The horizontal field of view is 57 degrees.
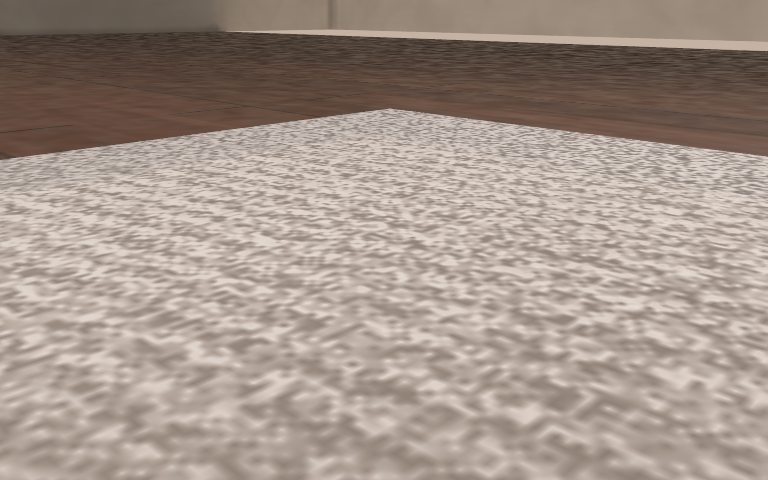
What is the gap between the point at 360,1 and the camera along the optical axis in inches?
216.23

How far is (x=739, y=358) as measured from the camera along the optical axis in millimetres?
240

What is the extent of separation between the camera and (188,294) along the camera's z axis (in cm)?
29.3

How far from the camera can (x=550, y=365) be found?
0.235 metres

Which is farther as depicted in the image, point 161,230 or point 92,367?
point 161,230

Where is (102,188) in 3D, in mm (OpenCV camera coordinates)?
(-187, -34, 467)

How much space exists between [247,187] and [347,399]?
283 millimetres

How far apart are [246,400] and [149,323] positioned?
0.072m

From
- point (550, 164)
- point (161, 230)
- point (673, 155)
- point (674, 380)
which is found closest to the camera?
point (674, 380)

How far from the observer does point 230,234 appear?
14.64 inches

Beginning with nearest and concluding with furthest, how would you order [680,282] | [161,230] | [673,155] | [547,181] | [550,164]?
[680,282] → [161,230] → [547,181] → [550,164] → [673,155]

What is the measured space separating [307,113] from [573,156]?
0.470 meters

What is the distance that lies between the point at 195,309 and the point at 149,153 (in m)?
0.364

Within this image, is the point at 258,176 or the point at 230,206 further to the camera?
the point at 258,176

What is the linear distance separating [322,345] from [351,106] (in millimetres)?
833

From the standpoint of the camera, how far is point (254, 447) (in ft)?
0.624

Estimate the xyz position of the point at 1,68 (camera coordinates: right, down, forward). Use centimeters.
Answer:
(-92.8, -41.6, 170.8)

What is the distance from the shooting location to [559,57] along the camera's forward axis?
2237 mm

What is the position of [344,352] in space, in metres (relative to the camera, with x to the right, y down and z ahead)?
(-0.014, 0.039, 0.243)

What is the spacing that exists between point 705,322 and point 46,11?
465.2cm

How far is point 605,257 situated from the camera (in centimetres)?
33.9

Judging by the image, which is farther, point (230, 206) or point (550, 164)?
point (550, 164)

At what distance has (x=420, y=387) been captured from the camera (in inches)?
8.70
